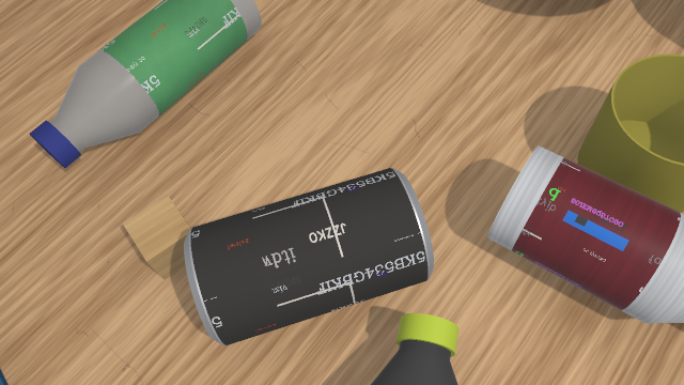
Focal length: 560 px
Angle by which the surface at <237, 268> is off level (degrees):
17
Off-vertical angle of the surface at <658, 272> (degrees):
54
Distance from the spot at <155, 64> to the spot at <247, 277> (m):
0.171
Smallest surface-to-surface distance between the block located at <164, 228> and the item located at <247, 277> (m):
0.006
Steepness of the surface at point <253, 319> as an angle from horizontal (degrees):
67
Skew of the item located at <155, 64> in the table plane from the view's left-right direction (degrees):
50
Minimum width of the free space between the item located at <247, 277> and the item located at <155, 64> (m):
0.100
